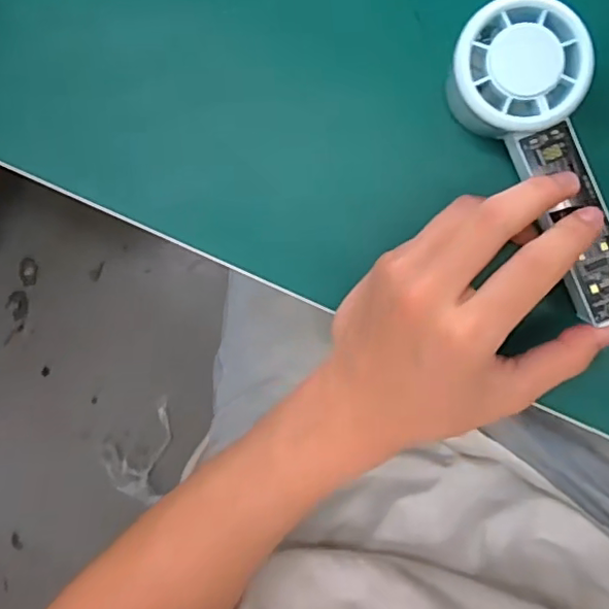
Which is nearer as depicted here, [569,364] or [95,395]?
[569,364]

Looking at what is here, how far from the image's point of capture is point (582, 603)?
1.330 feet

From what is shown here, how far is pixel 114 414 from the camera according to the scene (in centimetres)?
114.9

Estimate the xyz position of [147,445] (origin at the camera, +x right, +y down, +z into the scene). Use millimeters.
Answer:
(-274, 240, 1141)

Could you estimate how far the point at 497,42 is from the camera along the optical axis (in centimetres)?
23.6

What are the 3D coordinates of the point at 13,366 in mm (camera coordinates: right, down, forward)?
(-541, 105, 1201)

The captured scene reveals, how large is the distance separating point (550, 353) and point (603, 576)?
24.6 centimetres

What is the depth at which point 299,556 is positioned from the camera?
0.405 metres

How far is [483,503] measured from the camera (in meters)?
0.436

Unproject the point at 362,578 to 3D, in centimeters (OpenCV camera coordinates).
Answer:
(3.6, 15.9, 38.2)

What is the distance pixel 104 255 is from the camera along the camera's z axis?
1.070m

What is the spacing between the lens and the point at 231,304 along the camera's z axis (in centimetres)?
54.2

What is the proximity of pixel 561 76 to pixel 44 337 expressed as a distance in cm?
112.4

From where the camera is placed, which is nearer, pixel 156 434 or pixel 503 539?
pixel 503 539

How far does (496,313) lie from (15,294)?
1.104 meters

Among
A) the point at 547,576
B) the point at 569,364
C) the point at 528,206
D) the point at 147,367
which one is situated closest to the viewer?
the point at 528,206

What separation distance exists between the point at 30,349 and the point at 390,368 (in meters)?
1.065

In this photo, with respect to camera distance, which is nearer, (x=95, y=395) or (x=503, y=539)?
(x=503, y=539)

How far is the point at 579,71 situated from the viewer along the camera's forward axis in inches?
9.22

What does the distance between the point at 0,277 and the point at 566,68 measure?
1146 millimetres

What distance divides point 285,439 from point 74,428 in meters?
0.981

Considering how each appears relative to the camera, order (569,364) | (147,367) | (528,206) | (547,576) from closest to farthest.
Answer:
(528,206) < (569,364) < (547,576) < (147,367)

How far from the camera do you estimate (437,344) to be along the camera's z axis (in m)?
0.246
